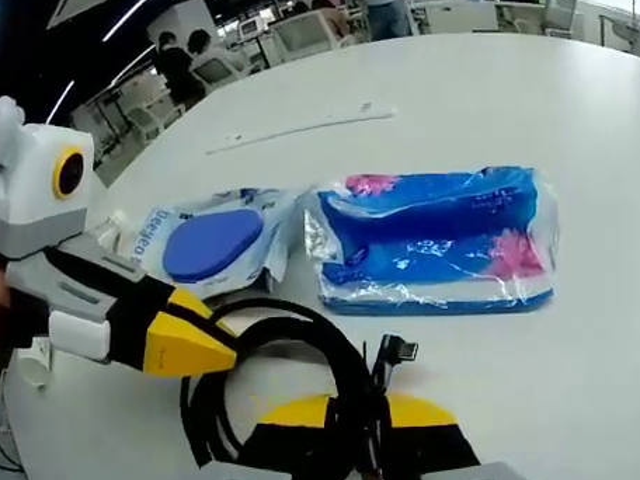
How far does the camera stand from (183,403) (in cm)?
14.3

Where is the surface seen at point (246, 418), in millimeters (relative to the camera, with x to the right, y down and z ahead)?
(-42, 95, 135)

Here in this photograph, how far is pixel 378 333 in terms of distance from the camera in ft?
0.478

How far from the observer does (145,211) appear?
38.8 centimetres

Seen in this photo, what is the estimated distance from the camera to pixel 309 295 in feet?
0.585

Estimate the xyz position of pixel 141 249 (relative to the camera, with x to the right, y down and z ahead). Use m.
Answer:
(-0.189, 0.006, 0.272)

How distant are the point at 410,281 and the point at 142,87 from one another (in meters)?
5.742

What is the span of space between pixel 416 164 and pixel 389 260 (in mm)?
110

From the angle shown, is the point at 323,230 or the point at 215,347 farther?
the point at 323,230

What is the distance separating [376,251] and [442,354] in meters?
0.069

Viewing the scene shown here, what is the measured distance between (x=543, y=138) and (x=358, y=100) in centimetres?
24.9

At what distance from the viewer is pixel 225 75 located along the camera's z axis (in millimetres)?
2418

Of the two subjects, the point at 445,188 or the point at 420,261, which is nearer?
the point at 420,261

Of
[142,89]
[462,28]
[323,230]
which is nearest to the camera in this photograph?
[323,230]

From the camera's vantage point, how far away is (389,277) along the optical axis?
0.157 metres

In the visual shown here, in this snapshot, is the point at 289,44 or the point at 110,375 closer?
the point at 110,375

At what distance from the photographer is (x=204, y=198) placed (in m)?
0.298

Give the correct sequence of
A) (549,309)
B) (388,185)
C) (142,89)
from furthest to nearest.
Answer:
(142,89), (388,185), (549,309)

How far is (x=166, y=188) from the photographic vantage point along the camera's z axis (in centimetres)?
41.1

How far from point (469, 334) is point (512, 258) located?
48 millimetres

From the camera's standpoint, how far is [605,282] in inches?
4.22

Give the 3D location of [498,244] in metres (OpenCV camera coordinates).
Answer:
(0.097, 0.001, 0.141)

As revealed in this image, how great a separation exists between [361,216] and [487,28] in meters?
5.206
